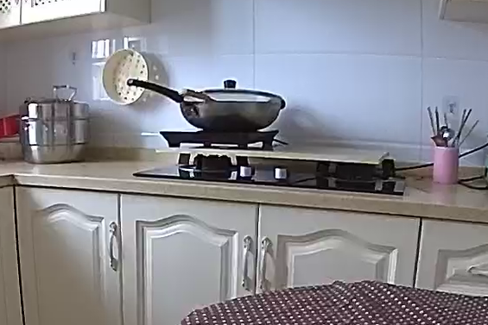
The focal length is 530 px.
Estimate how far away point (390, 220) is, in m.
1.190
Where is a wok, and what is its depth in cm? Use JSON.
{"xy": [231, 108], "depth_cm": 154.7}
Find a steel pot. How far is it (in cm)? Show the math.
Position in the image: (53, 131)
Endpoints: (21, 125), (87, 125)
Span in the image = 87 - 21 = 66 px
Real span ≈ 25.7 cm
Distance from the camera = focal length · real span / span in the image = 530 · 25.7 / 66 = 206.4 cm
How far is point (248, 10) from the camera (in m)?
1.821
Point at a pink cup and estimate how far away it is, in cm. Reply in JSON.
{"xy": [446, 164], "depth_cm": 146.6}
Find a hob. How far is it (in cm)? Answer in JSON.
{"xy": [272, 171], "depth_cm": 145.9}
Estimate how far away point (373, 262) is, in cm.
122.6
